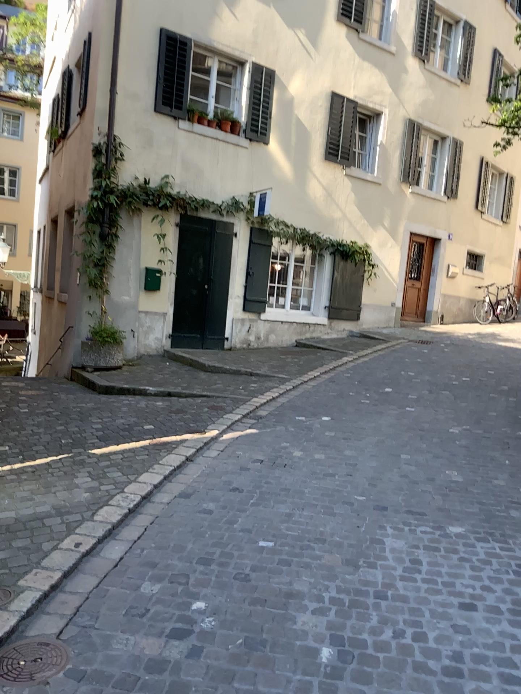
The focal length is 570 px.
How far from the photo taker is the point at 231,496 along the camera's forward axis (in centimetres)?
394

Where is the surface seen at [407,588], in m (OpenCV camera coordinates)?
(0.72, 1.21, 2.85)

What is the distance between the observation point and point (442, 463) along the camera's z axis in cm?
484

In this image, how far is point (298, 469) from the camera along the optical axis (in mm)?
4555

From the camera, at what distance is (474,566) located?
10.2ft

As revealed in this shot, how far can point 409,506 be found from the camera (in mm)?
3889

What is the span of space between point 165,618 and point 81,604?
0.40m

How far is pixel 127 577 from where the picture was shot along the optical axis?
2.83 meters

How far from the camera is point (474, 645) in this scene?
2.42 metres

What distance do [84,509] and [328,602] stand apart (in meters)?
1.64

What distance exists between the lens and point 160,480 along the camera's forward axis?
4.14m

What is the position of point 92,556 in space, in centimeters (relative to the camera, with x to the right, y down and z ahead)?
(-89, 111, 301)

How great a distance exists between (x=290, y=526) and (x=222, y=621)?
106 cm

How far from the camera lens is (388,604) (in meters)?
2.70

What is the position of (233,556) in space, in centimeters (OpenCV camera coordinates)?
(-15, 114, 311)
